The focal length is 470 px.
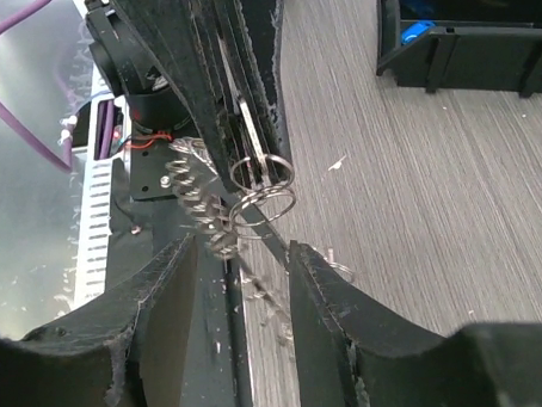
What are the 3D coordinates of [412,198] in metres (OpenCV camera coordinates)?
(0.123, -0.004, 0.414)

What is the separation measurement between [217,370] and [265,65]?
28.7cm

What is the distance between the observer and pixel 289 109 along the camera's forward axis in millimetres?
472

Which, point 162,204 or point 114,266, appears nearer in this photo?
point 114,266

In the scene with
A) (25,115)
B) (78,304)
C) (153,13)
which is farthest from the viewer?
(25,115)

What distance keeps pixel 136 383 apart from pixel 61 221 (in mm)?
388

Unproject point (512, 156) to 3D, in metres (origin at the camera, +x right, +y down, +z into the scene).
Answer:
(0.218, -0.042, 0.430)

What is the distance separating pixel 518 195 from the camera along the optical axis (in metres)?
0.411

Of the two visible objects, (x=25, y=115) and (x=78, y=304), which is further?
(x=25, y=115)

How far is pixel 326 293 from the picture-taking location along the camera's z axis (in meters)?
0.099

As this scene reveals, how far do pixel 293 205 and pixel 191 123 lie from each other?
0.439ft

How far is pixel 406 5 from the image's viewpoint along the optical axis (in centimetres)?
50.7

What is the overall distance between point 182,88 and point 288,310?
0.283m

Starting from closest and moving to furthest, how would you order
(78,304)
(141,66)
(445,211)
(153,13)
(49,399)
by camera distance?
(49,399) < (153,13) < (141,66) < (78,304) < (445,211)

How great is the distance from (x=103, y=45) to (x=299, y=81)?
21.3 centimetres

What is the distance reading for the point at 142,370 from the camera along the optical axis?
76 millimetres

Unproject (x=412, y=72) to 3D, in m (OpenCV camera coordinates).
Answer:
(0.136, -0.127, 0.456)

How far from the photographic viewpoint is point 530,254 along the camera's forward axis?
384 millimetres

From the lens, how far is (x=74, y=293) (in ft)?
1.265

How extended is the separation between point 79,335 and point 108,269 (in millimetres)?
341

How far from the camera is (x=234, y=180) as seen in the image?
0.446ft

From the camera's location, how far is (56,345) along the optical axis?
64mm

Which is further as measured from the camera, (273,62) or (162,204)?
(162,204)
